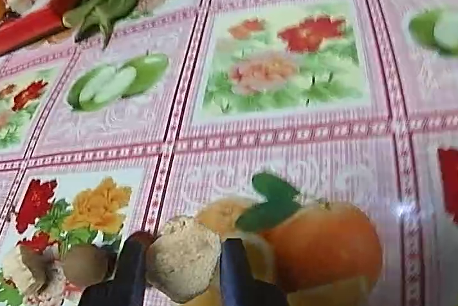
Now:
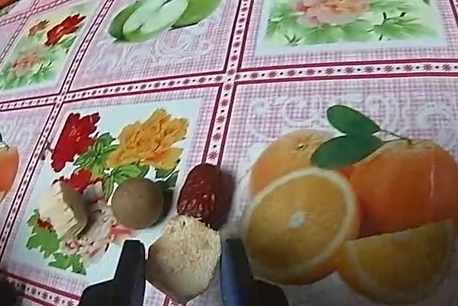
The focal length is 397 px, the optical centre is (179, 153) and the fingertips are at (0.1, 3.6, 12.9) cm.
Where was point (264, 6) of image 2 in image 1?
[204, 74]
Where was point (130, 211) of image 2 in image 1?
[79, 273]
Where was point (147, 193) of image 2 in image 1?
[94, 256]
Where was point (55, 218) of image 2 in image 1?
[17, 277]
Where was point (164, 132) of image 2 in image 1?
[111, 199]
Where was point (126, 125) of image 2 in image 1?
[79, 191]
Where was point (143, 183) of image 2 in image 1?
[90, 247]
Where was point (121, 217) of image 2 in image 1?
[72, 278]
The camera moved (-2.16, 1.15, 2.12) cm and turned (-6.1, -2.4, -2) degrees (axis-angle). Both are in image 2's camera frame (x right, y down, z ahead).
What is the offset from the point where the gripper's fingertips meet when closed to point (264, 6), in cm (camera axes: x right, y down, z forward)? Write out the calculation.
Match in image 1: (204, 74)
Lens distortion: too large to triangulate
Estimated depth ≈ 21.2 cm
Right of the camera ≈ 4.9 cm
Down from the camera ≈ -8.4 cm
Offset = (right, down, depth) − fingertips = (4.9, -8.4, 21.2) − (0.1, 3.6, 12.9) = (4.8, -12.0, 8.3) cm
Between the fingers? no
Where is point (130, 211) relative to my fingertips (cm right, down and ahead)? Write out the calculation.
Match in image 1: (79, 273)
Lens distortion: too large to triangulate
Estimated depth ≈ 16.4 cm
Right of the camera = (x − centre x) × depth ÷ focal length = (130 − 179) × 16.4 ÷ 397 = -2.0 cm
Down from the camera = (y − centre y) × depth ÷ focal length = (211 − 153) × 16.4 ÷ 397 = 2.4 cm
Offset = (right, down, depth) − fingertips = (-2.0, 2.4, 16.4) − (0.1, 3.6, 12.9) = (-2.1, -1.2, 3.5) cm
Between the fingers? no
